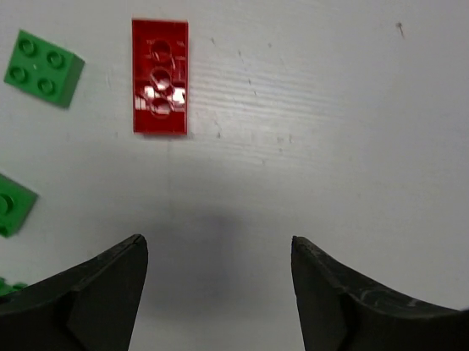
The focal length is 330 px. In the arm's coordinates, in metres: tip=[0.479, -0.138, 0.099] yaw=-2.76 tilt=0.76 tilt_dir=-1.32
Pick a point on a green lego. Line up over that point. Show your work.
Green lego: pixel (43, 69)
Where the gripper would land: (207, 214)
Gap right in the image ≈ -0.096 m
Gap up in the image ≈ 0.089 m
Image right, in the arm's axes = (cos(yaw), sin(yaw)) = (cos(-2.76), sin(-2.76)) = (-0.928, -0.372)
Image up, in the arm's axes = (-sin(yaw), cos(yaw)) = (0.372, -0.928)
Move = gap right × image right + gap up × image up = -0.096 × (-0.928, -0.372) + 0.089 × (0.372, -0.928) = (0.122, -0.047) m
Goal = tip + move = (0.479, -0.138) + (0.122, -0.047) = (0.601, -0.185) m
Length of the move = √(0.122² + (-0.047)²) = 0.131 m
Lined up before the move (within 0.02 m)? 0.131 ≥ 0.02, so no
